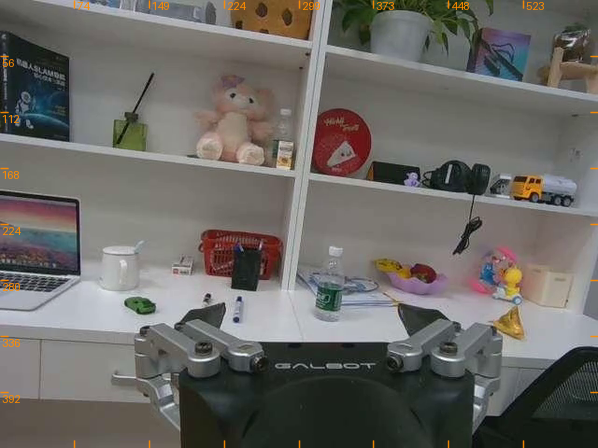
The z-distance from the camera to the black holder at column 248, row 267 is 101.3 cm.
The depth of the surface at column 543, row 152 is 135.7 cm.
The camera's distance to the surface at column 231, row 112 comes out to 110.7 cm.
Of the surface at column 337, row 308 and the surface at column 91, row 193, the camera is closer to the surface at column 337, row 308.
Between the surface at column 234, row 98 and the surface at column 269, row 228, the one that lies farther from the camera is the surface at column 269, row 228.
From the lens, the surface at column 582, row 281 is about 121.2 cm away.
